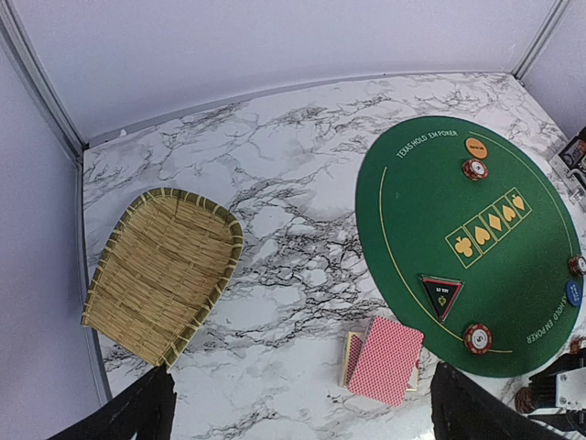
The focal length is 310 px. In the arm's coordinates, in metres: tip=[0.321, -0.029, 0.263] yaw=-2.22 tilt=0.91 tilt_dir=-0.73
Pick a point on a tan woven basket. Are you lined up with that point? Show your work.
Tan woven basket: at (169, 258)
Where the gripper would land, going straight down: (280, 377)
Gap right in the image ~ -0.141 m
Gap up in the image ~ 0.138 m
Image right, in the arm's axes = (cos(yaw), sin(yaw)) = (cos(-2.22), sin(-2.22)) = (-0.605, -0.797)
Image up, in the arm's axes = (-sin(yaw), cos(yaw)) = (0.797, -0.605)
Move = gap right * image right + gap up * image up = -0.141 * (-0.605, -0.797) + 0.138 * (0.797, -0.605) = (0.195, 0.029) m
Goal = tip + move = (0.321, -0.029) + (0.195, 0.029) = (0.516, 0.000) m
Length of the move = sqrt(0.195**2 + 0.029**2) = 0.197 m
Lined up (within 0.02 m)? 0.197 >= 0.02, so no
